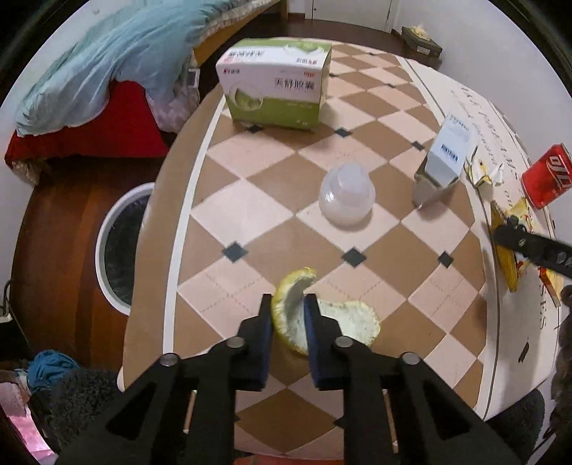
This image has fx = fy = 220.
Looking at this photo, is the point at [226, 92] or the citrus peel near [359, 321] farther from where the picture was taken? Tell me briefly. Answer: The point at [226, 92].
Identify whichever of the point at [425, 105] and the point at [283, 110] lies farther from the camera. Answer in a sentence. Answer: The point at [425, 105] is the more distant one.
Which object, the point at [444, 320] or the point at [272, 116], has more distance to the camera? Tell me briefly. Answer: The point at [272, 116].
